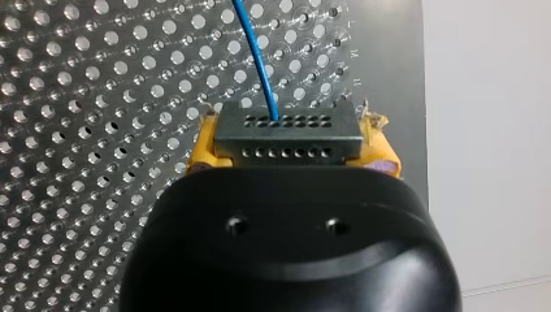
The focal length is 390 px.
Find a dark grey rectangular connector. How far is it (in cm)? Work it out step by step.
Location: (315, 138)
Edge pixels: (214, 134), (360, 133)
Apparent span = √((360 − 214)² + (134 − 133)²) = 146 px
Actual span ≈ 4.8 cm
Depth = focal length × actual span ÷ apparent span = 390 × 4.8 ÷ 146 = 12.8 cm
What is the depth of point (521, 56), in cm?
29.0
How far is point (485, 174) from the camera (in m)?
0.324
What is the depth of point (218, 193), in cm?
8.0
